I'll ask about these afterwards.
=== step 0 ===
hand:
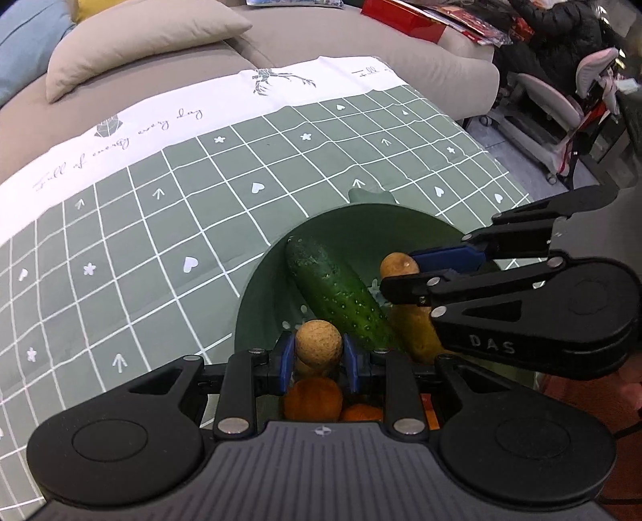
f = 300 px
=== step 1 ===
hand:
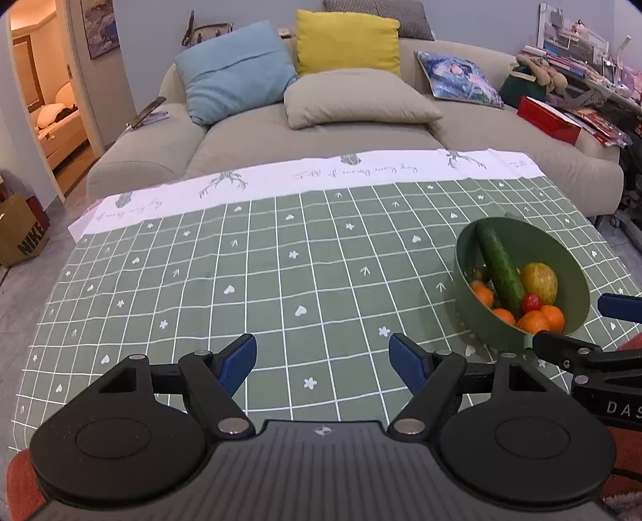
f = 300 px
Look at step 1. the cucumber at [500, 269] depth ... 12.9 in.
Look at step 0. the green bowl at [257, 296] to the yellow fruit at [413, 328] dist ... 4.2 in.
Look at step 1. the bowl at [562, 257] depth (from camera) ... 12.5 in.
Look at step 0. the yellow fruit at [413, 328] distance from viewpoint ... 7.7 in.
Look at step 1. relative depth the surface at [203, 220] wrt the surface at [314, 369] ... 8.1 in.
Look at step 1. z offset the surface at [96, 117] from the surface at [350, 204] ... 54.9 in.
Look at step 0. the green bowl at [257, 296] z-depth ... 6.5 in.
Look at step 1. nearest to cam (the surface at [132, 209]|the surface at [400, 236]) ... The surface at [400, 236].
